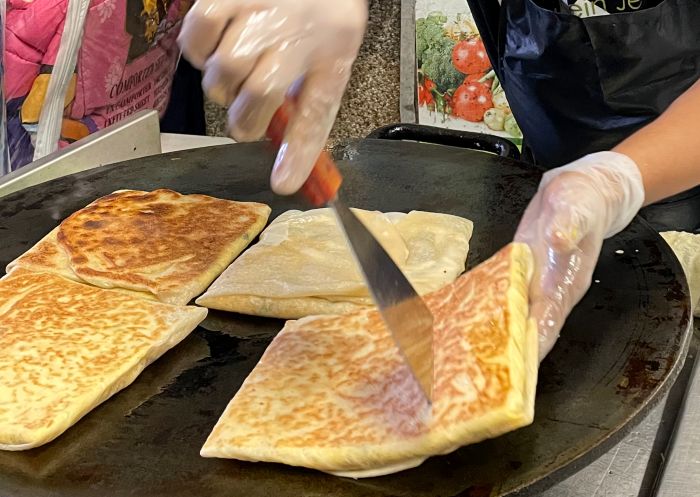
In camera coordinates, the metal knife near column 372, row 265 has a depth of eighty-three centimetres.
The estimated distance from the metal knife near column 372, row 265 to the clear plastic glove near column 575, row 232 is seventeen centimetres.
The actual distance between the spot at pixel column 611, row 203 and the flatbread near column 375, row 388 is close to twenty-four centimetres.
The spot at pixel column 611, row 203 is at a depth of ninety-four centimetres.
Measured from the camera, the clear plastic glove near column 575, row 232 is ninety-one centimetres away.
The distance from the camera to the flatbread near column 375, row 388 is eighty-five centimetres.
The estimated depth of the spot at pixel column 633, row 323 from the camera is ninety-two centimetres.
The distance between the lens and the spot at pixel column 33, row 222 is one hundred fifteen centimetres.
